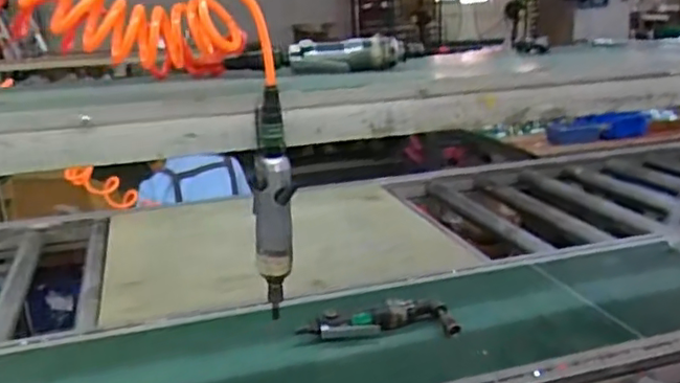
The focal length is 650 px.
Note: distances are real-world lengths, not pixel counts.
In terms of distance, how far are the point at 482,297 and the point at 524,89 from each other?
502 millimetres

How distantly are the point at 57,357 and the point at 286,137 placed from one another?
1.846ft

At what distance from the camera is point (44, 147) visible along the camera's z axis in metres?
0.641

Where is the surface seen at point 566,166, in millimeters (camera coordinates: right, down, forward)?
(744, -81, 2119)

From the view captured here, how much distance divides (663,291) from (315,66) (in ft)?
2.440

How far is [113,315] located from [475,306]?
635mm

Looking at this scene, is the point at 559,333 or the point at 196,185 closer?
the point at 559,333

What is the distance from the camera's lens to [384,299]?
1.019 metres

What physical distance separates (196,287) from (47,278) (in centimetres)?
158.0

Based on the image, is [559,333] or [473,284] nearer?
[559,333]

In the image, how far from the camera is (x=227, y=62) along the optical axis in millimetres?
866

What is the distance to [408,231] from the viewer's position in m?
1.348

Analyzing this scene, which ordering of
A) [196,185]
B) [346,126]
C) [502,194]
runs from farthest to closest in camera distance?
1. [196,185]
2. [502,194]
3. [346,126]

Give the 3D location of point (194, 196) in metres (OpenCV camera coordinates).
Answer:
(-0.571, 0.018, 2.523)

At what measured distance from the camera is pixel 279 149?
2.244 feet

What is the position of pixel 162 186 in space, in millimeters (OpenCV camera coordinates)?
(-689, -18, 2507)

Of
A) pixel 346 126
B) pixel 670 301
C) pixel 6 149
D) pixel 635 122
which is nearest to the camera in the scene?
pixel 6 149

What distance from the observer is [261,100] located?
26.88 inches

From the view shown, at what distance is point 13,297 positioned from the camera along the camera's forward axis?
4.032 ft

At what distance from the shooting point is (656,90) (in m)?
0.847

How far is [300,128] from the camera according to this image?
70.2 centimetres

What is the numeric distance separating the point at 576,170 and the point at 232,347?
4.844 ft
